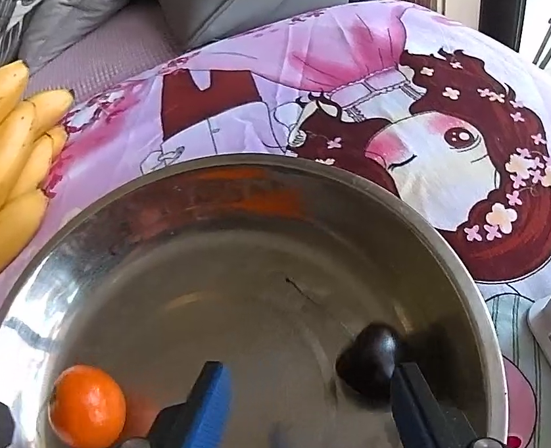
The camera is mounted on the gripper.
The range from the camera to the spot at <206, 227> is 8.6 inches.
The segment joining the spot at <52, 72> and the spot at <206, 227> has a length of 16.7 inches.
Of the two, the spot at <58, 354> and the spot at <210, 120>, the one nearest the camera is the spot at <58, 354>.
